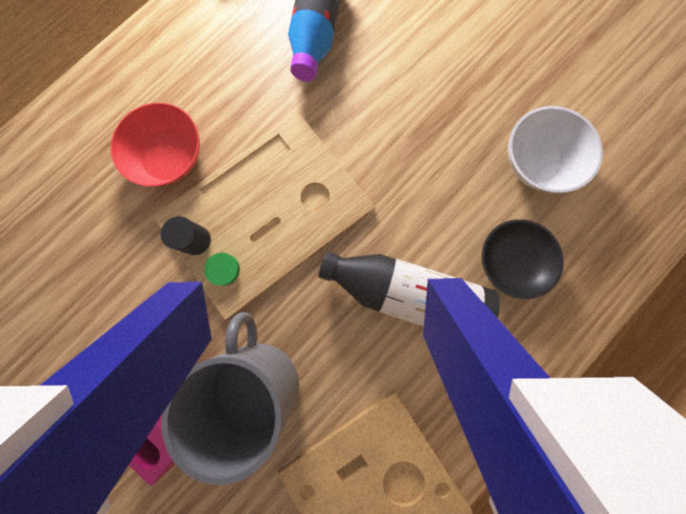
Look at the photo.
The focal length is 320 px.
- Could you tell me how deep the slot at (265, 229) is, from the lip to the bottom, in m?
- 0.005 m
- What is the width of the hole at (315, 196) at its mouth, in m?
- 0.034 m
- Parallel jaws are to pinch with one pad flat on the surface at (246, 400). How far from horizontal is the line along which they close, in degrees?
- 90 deg
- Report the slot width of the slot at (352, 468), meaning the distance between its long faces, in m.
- 0.013 m
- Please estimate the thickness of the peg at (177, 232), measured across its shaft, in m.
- 0.035 m
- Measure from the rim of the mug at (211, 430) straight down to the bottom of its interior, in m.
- 0.098 m
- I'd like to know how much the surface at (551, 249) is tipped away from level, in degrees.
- 56 deg
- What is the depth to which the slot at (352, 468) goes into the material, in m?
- 0.009 m
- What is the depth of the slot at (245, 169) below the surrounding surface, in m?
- 0.003 m
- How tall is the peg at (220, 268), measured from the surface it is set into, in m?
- 0.010 m
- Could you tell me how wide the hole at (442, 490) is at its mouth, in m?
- 0.015 m
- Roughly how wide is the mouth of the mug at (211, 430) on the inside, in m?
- 0.084 m
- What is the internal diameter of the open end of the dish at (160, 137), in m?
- 0.097 m
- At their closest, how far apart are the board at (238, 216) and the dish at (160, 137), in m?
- 0.015 m
